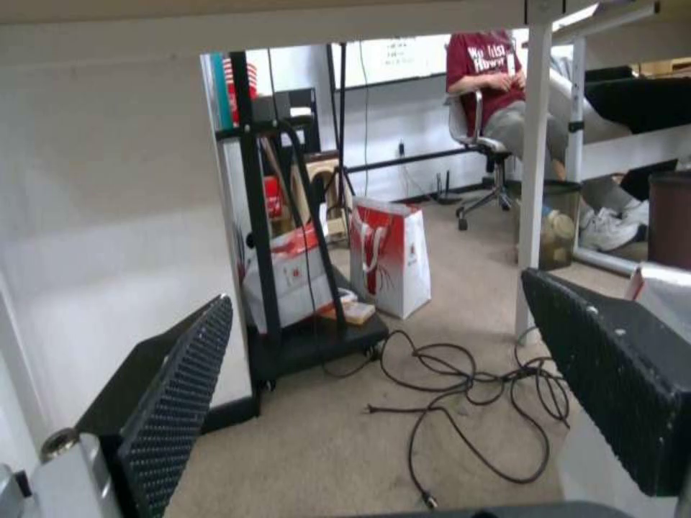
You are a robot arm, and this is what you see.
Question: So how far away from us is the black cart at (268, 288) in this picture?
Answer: 0.99 meters

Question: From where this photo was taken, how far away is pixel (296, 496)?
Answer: 0.69 meters

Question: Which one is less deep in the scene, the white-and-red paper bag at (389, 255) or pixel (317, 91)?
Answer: The white-and-red paper bag at (389, 255)

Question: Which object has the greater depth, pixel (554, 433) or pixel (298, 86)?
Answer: Pixel (298, 86)

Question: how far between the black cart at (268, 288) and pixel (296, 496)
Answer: 0.44 meters

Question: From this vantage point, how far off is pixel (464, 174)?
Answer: 3.26 meters

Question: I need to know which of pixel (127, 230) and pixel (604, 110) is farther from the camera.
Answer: Pixel (604, 110)

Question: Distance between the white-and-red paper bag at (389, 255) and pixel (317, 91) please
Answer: 1.80 meters

